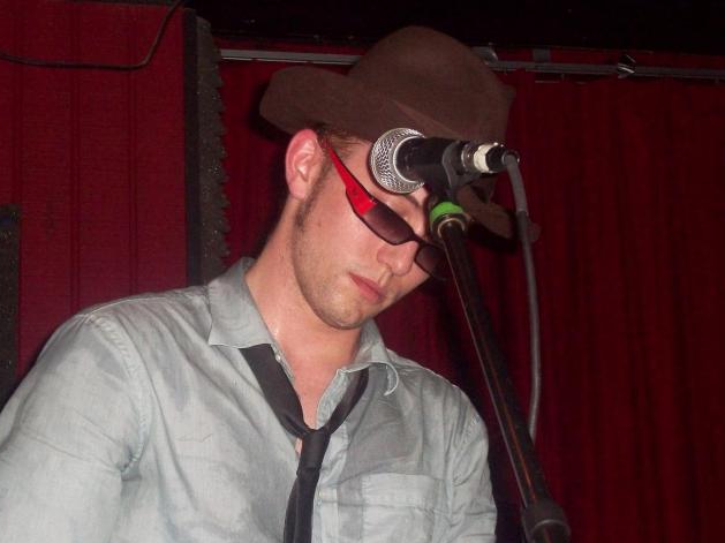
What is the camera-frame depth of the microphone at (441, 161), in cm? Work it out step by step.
Edge pixels: (370, 149), (505, 170)
True size across the view ≈ 10.1 cm
Apparent size = √((505 - 370)² + (170 - 149)²) = 137 px
Focal length ≈ 2050 px
Distance = focal length × true size / apparent size = 2050 × 10.1 / 137 = 151.1 cm
